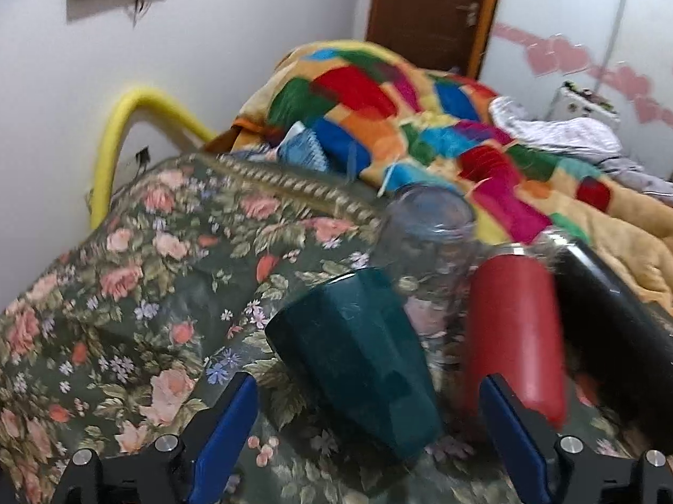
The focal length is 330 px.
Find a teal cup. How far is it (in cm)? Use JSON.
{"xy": [357, 361], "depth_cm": 13.7}
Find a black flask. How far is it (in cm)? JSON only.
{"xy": [628, 346], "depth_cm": 17.2}
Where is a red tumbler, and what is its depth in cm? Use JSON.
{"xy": [513, 331], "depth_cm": 16.2}
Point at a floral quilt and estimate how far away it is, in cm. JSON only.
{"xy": [117, 288], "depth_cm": 24.6}
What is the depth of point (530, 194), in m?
0.541
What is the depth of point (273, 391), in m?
0.190
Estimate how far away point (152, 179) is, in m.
0.402
